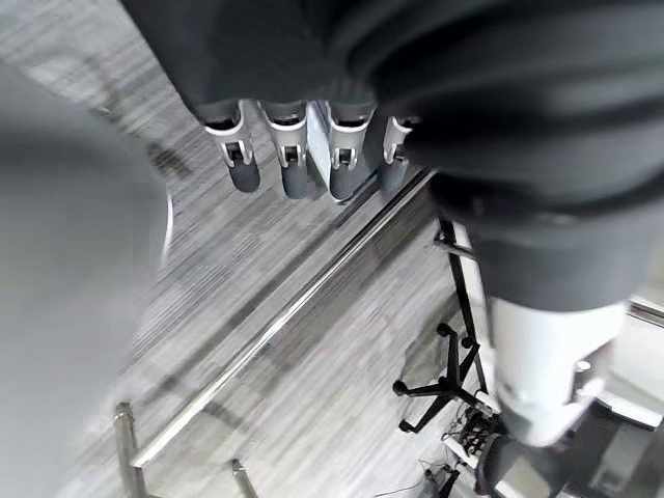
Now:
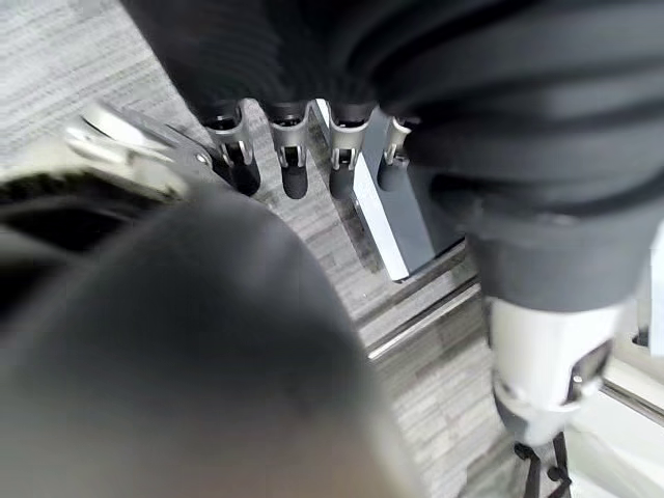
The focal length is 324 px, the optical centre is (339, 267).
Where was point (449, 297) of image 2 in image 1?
[382, 214]
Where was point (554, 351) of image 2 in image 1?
on the gripper
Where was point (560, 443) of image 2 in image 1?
[470, 319]
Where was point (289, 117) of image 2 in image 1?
on the gripper
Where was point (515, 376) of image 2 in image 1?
on the gripper
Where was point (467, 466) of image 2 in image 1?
[405, 350]
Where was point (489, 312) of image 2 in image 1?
on the gripper
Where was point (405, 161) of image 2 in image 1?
on the gripper
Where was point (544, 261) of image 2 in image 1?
on the gripper
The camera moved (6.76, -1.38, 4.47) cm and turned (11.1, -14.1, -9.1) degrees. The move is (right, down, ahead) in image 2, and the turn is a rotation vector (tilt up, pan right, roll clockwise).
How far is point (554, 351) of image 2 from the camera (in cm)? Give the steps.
Same point in image 1: it moves with the camera, so can't triangulate
Depth ≈ 6.1 cm
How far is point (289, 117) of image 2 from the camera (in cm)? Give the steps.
Same point in image 1: it moves with the camera, so can't triangulate
Depth ≈ 14.2 cm
